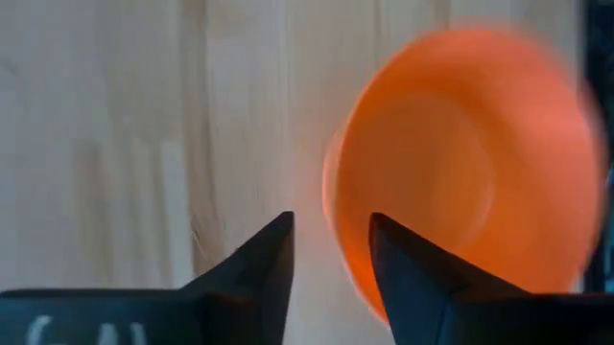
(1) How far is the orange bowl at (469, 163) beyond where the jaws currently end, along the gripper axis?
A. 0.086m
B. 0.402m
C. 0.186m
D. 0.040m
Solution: D
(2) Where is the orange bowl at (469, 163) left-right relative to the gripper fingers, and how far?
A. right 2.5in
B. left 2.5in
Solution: A
